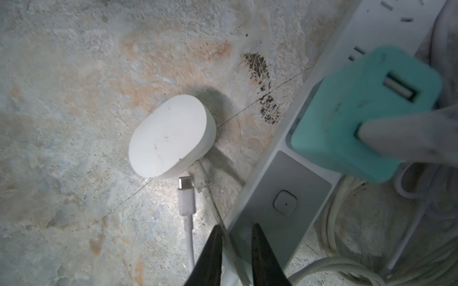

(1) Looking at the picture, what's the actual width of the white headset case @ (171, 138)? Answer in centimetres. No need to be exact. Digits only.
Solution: 4
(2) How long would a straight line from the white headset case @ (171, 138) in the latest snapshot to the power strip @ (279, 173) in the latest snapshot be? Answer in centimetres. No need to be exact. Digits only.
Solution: 7
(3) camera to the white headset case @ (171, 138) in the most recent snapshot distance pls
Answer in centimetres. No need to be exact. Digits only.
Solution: 10
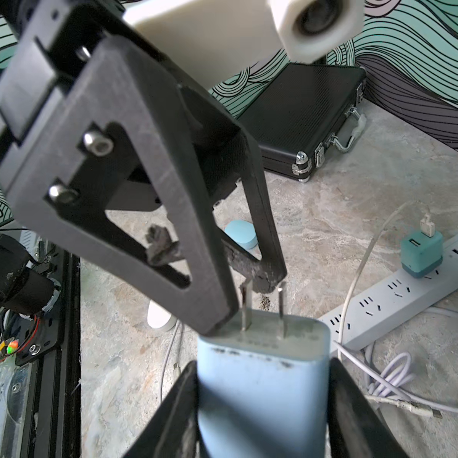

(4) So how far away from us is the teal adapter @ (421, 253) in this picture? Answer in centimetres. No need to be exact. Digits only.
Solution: 30
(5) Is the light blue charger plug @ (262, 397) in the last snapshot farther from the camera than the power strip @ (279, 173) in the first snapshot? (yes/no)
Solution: no
